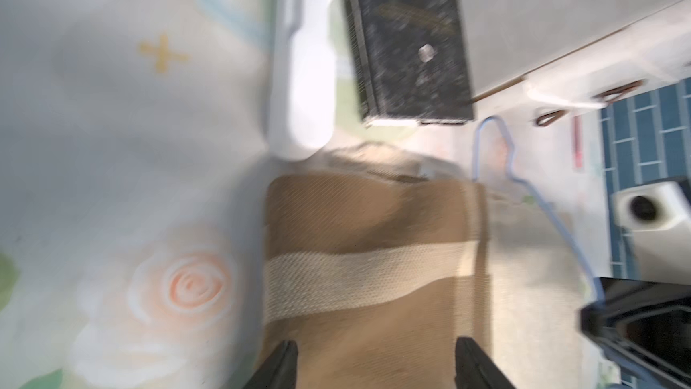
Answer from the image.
**How big is the gap between the gripper tips and the striped cloth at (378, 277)? (in mm)**
approx. 80 millimetres

